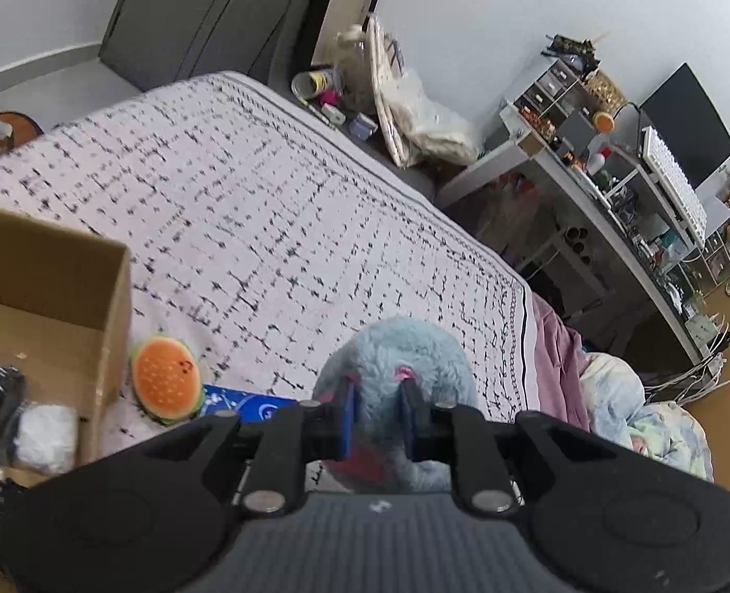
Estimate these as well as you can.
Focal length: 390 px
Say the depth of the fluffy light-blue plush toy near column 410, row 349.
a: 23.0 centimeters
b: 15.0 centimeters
b

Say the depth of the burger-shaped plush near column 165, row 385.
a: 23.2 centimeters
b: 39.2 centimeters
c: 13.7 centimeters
a

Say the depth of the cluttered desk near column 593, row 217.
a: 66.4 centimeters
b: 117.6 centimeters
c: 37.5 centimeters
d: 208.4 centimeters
a

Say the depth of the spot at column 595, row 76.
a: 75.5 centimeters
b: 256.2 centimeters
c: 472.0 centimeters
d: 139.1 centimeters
a

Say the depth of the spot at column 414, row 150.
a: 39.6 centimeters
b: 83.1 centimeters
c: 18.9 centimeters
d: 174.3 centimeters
b

